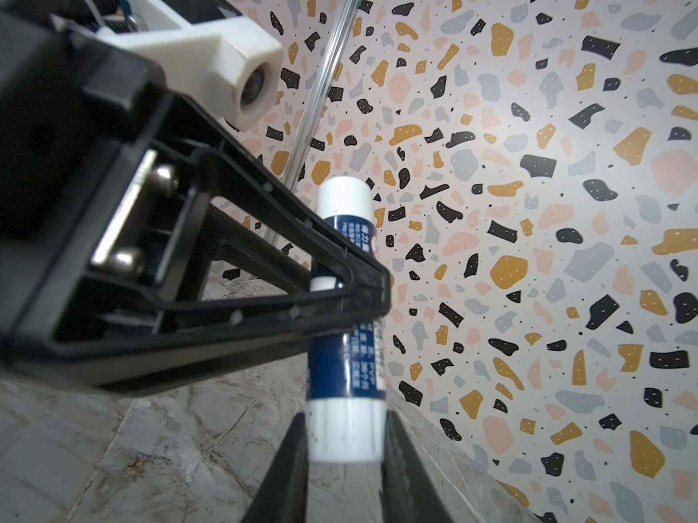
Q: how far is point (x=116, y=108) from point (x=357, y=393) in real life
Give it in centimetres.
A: 9
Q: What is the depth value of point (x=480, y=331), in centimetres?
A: 59
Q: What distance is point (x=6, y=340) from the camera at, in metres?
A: 0.04
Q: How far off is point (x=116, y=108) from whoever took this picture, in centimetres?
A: 6
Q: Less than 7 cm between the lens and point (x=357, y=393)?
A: no
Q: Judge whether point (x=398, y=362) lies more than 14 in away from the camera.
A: yes
